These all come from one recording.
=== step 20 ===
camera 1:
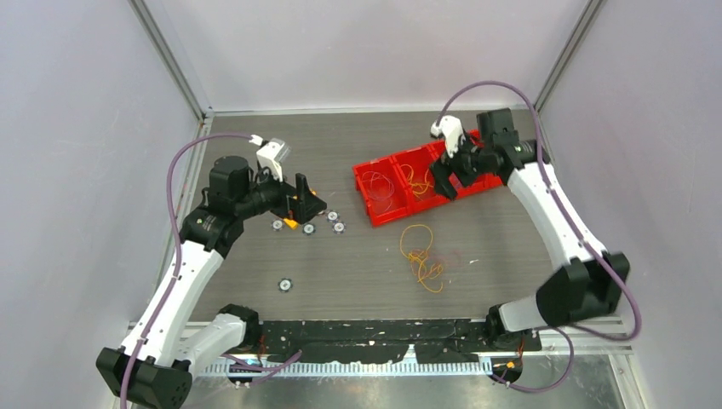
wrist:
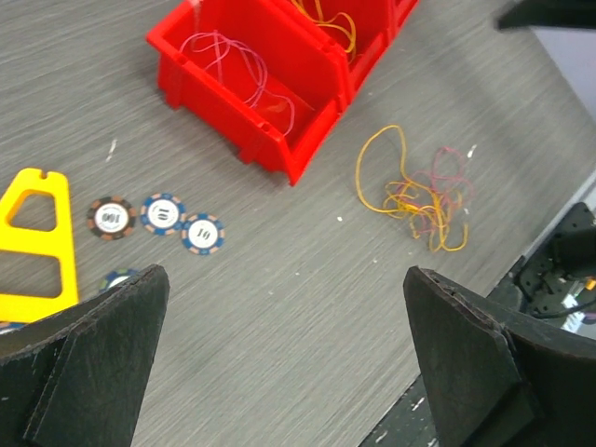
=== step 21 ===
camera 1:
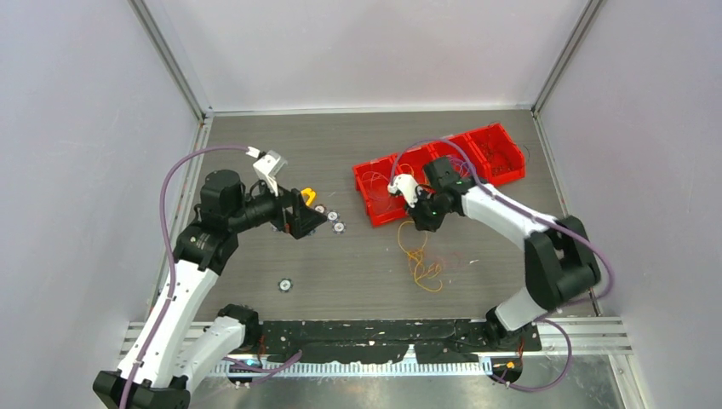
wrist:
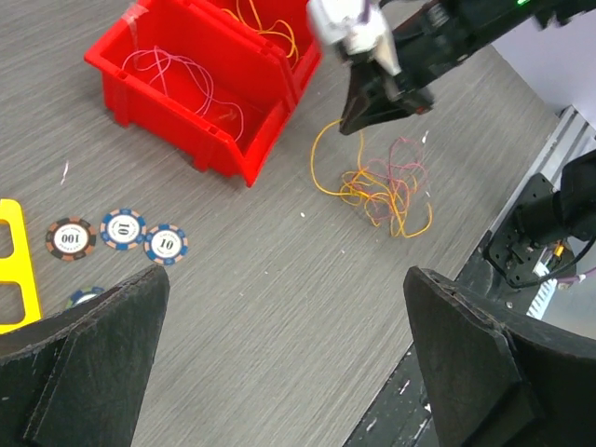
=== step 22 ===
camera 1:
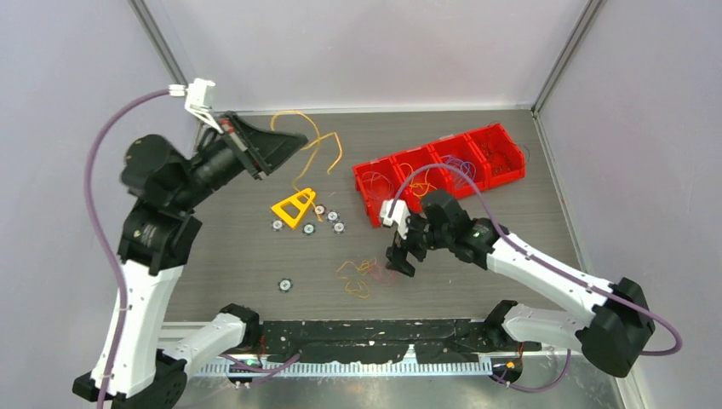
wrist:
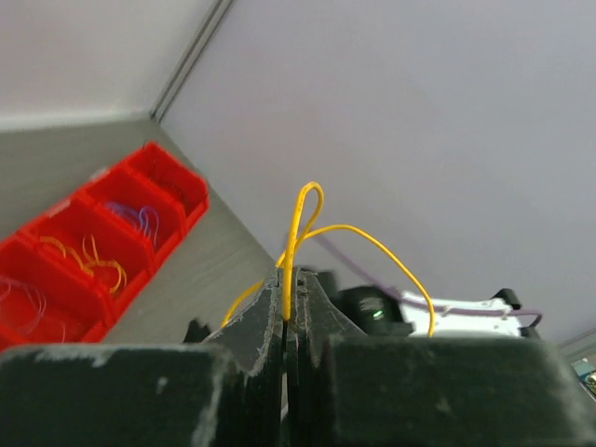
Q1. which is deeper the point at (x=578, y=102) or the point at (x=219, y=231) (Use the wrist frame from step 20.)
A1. Farther: the point at (x=578, y=102)

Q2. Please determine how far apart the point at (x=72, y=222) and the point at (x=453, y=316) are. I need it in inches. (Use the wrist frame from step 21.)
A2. Approximately 14 inches.

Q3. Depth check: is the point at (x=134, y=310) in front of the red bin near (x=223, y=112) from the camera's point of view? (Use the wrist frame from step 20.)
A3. Yes

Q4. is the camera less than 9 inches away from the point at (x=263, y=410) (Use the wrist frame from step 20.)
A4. No

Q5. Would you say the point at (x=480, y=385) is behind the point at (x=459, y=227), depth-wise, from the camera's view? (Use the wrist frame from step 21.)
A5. No

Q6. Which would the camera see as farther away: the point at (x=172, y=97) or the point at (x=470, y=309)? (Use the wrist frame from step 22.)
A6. the point at (x=172, y=97)

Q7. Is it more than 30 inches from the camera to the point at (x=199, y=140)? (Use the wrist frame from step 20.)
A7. No

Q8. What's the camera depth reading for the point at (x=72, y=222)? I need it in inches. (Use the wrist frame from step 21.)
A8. It's roughly 14 inches from the lens.

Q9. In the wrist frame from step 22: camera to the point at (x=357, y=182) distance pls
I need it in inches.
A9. That's 35 inches.

